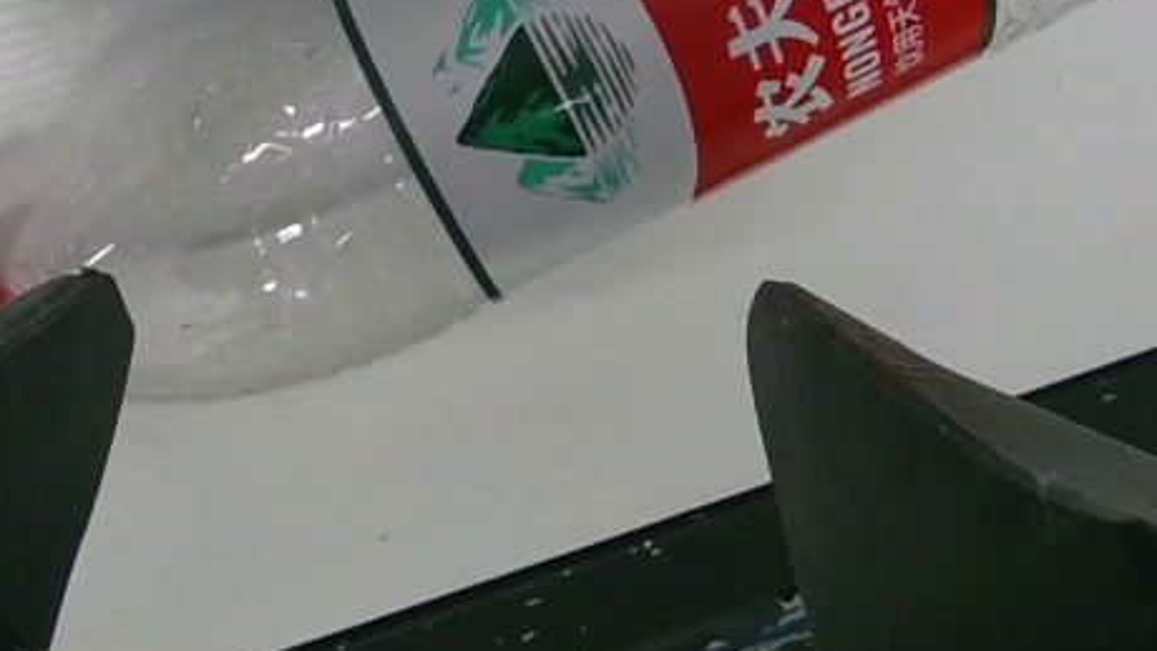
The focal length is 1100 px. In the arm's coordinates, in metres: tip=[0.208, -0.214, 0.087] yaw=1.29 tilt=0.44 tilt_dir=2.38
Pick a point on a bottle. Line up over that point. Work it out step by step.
Bottle: pixel (383, 139)
Going straight down, the gripper lands at: (410, 221)
Gap right in the image ≈ -0.002 m
Gap up in the image ≈ 0.012 m
Image right, in the arm's axes = (cos(yaw), sin(yaw)) = (cos(1.29), sin(1.29)) = (0.277, 0.961)
Image up, in the arm's axes = (-sin(yaw), cos(yaw)) = (-0.961, 0.277)
Move = gap right × image right + gap up × image up = -0.002 × (0.277, 0.961) + 0.012 × (-0.961, 0.277) = (-0.012, 0.001) m
Goal = tip + move = (0.208, -0.214) + (-0.012, 0.001) = (0.196, -0.213) m
Length of the move = √((-0.012)² + 0.001²) = 0.012 m
Lined up before the move (within 0.02 m)? 0.012 < 0.02, so yes
